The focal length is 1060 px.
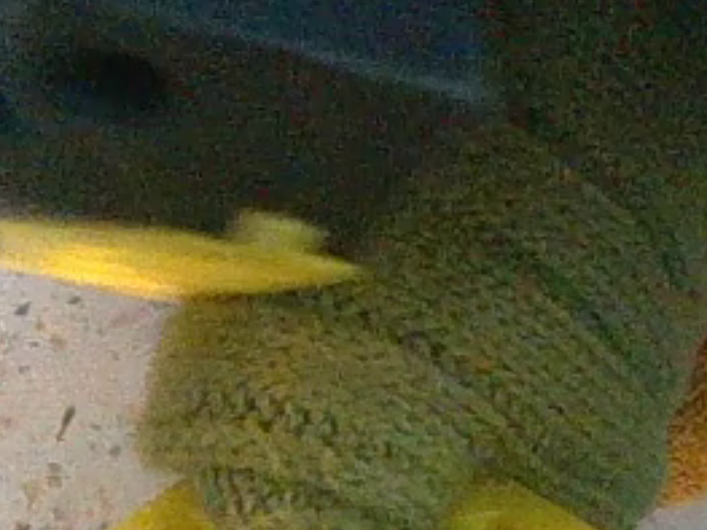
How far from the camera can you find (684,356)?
0.098 m

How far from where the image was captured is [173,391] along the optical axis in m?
0.083

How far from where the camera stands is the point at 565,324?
0.084 meters

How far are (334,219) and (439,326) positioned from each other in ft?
0.101

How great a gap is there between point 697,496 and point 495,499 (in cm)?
5.5

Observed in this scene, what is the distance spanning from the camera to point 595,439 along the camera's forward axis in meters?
0.089

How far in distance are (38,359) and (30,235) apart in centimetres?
7.1

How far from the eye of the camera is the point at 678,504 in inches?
5.26

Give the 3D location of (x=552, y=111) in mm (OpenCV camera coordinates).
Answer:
(16, -12, 84)

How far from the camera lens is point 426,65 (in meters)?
0.045

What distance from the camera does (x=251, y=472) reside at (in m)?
0.076

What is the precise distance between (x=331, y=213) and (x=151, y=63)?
0.012 m

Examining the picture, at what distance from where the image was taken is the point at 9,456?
0.379ft

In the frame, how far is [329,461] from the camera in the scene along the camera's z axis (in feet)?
0.248

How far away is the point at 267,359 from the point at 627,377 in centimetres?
3.2

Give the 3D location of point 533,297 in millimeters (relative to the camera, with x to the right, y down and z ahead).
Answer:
(14, 2, 82)

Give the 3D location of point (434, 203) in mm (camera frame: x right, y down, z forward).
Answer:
(6, -5, 82)
